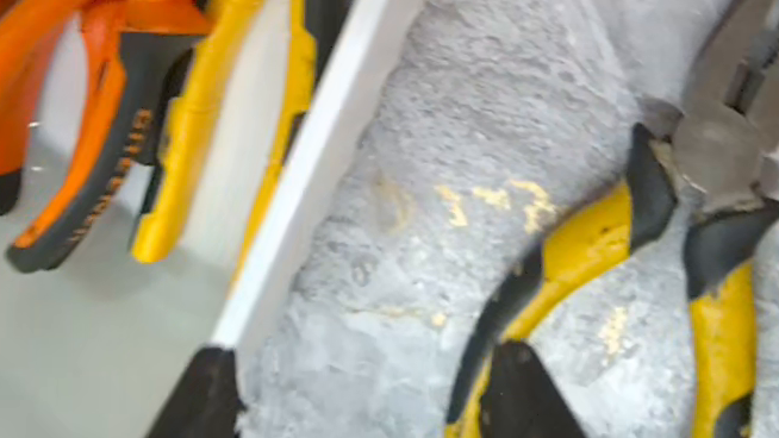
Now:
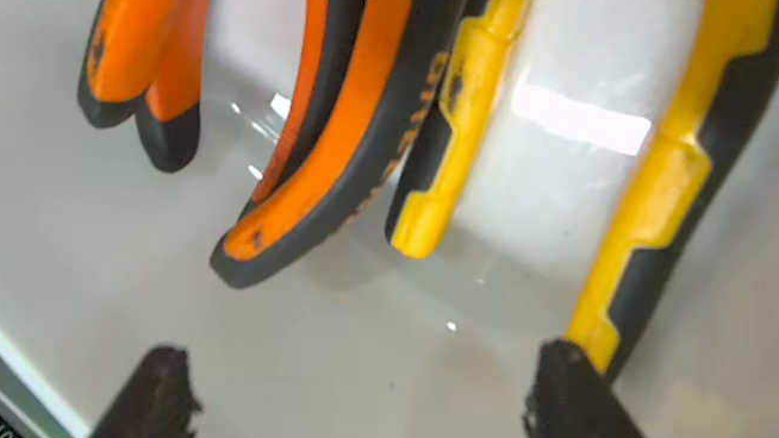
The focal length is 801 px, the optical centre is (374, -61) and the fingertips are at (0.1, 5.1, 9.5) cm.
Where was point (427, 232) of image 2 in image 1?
[153, 244]
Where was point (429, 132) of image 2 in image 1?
[155, 172]
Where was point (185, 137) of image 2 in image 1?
[10, 189]
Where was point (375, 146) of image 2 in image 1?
[104, 167]
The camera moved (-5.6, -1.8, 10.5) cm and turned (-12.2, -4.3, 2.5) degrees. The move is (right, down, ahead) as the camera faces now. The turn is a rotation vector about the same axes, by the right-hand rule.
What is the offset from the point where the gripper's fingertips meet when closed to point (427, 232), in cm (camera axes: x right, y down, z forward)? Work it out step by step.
Match in image 1: (153, 244)
Lens distortion: small
Without the rotation = (153, 244) rotated by (12.2, 4.3, -2.5) degrees = (236, 65)
Shift in x = 236 - 427 = -191 px
Pixels from centre = 236 - 374 = -138 px
Depth = (focal length * move right - pixels from centre * move ahead) / shift = (801 * (-5.6) - (-138) * 10.5) / (-191) = (-4485.6 - (-1449)) / (-191) = -3036.6 / (-191) = 15.9 cm
Right of the camera ~ 1.0 cm
Down from the camera ~ 5.4 cm
From the fingertips = (right, down, depth) - fingertips = (1.0, 5.4, 15.9) - (0.1, 5.1, 9.5) = (0.9, 0.3, 6.4) cm
Would closing now pinch that exact spot? no
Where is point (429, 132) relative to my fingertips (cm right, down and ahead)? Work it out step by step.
Match in image 1: (155, 172)
Lens distortion: small
Without the rotation = (155, 172) rotated by (12.2, 4.3, -2.5) degrees = (232, 0)
Shift in x = 232 - 429 = -197 px
Pixels from centre = 232 - 374 = -142 px
Depth = (focal length * move right - pixels from centre * move ahead) / shift = (801 * (-5.6) - (-142) * 10.5) / (-197) = (-4485.6 - (-1491)) / (-197) = -2994.6 / (-197) = 15.2 cm
Right of the camera ~ 1.0 cm
Down from the camera ~ 3.4 cm
From the fingertips = (right, down, depth) - fingertips = (1.0, 3.4, 15.2) - (0.1, 5.1, 9.5) = (0.9, -1.7, 5.7) cm
Would closing now pinch that exact spot? no
